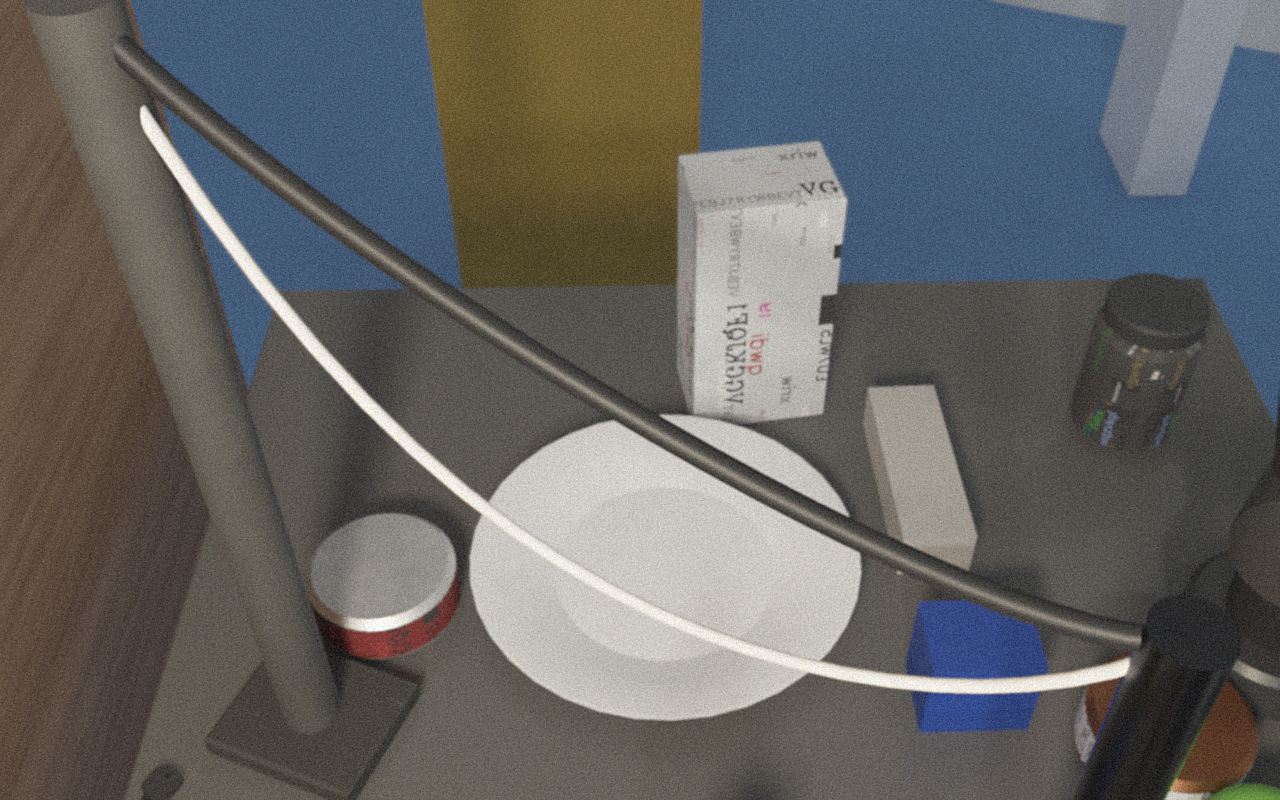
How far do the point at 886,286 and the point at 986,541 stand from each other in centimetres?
24.7

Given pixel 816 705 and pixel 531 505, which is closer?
pixel 816 705

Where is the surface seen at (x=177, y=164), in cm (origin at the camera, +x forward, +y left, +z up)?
(45.4, 15.9, 8.1)

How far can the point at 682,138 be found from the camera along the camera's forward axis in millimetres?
1870

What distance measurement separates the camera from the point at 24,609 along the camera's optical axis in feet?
2.25

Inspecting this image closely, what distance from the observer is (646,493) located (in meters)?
0.83

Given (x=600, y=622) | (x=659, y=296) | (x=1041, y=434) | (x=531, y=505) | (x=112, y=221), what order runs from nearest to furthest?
1. (x=112, y=221)
2. (x=600, y=622)
3. (x=531, y=505)
4. (x=1041, y=434)
5. (x=659, y=296)

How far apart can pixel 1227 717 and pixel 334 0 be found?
306.7cm

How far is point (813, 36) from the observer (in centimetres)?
313.7

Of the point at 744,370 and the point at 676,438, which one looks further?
the point at 744,370

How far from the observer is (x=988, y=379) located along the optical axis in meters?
0.90

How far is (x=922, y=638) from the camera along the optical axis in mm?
692

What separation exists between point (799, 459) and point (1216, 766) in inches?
11.47

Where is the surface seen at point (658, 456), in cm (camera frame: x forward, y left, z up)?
(84.1, -1.2, -3.6)

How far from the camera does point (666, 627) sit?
0.75 metres

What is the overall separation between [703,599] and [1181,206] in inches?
86.06

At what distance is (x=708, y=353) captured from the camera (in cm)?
82.8
